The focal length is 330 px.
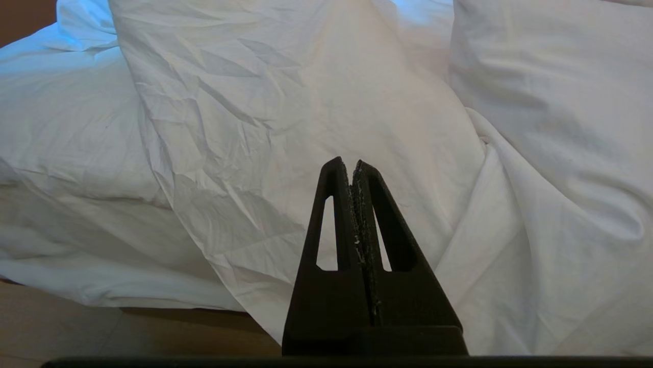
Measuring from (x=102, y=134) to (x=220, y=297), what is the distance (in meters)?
0.28

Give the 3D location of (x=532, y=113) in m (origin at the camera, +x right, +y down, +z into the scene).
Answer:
(0.167, -0.059, 0.267)

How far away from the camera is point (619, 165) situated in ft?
0.75

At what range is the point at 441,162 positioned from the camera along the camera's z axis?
27.8cm

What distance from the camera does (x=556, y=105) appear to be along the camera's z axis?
25.7 cm

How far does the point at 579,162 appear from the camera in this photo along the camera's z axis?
0.24 m

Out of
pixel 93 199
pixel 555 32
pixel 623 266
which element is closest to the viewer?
pixel 623 266

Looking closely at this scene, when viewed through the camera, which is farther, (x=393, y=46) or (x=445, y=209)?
(x=393, y=46)

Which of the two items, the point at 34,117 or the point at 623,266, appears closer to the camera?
the point at 623,266

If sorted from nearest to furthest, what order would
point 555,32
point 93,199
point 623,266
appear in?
point 623,266 → point 555,32 → point 93,199

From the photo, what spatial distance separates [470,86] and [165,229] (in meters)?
0.40

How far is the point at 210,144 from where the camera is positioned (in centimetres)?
34.0

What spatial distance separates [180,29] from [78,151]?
0.20 metres

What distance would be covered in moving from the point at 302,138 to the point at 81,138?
31.7 centimetres

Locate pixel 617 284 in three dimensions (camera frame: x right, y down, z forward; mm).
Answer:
(192, 66, 217)

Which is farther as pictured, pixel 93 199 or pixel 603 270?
pixel 93 199

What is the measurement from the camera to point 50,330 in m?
0.79

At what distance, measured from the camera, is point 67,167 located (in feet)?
1.33

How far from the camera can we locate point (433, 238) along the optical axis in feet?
0.88

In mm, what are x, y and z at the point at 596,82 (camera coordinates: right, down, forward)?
(211, -81, 257)

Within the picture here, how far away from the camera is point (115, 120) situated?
433 mm

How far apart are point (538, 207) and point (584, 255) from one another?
0.137 ft

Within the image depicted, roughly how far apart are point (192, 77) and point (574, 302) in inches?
16.07
